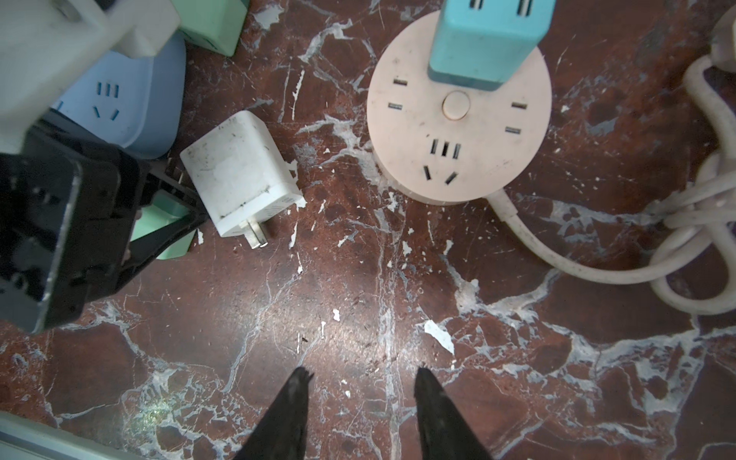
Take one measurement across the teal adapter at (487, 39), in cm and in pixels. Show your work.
True span ~ 4.0 cm
Edge pixels: (435, 29), (534, 48)
Span in pixels = sqrt((534 - 435)**2 + (48 - 29)**2) = 101 px
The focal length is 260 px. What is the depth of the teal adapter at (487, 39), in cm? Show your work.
Depth = focal length * true span / span in pixels = 260 * 4.0 / 101 = 10.3 cm
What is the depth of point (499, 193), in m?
0.155
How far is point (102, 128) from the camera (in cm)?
16.9
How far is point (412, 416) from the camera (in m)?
0.187
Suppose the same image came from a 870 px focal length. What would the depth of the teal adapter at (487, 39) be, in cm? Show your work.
Depth = focal length * true span / span in pixels = 870 * 4.0 / 101 = 34.5 cm
